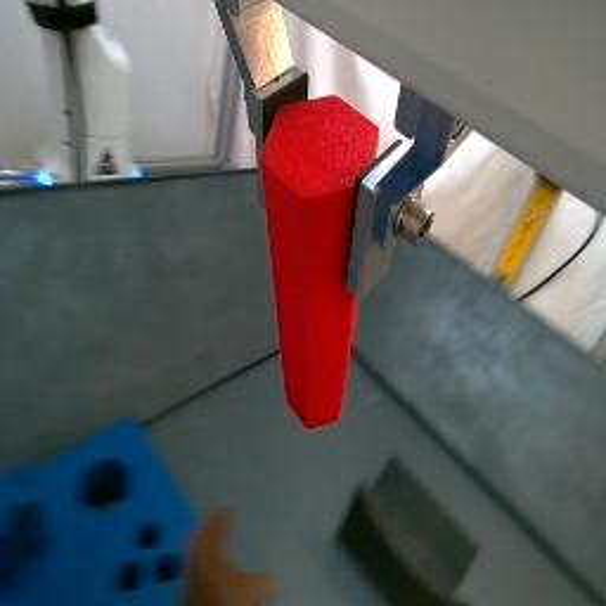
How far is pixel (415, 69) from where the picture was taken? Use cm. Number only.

7.6

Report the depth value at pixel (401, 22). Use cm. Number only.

7.4

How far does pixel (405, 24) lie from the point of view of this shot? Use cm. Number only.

7.4

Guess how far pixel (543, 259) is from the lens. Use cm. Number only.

62.5

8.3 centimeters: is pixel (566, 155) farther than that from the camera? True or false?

false

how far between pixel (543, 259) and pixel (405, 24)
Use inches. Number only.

26.8

